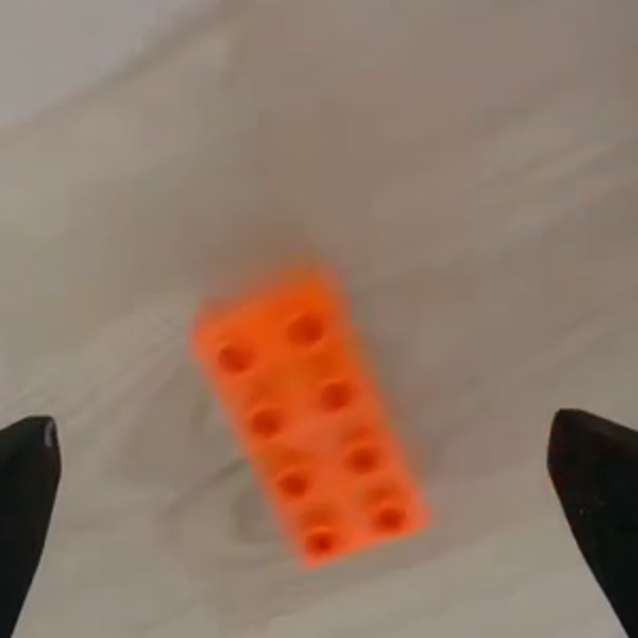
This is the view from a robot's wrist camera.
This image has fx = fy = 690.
* **the orange brick located at (311, 426) est. width:** 3cm
* **longest extent of the orange brick located at (311, 426):** 7cm
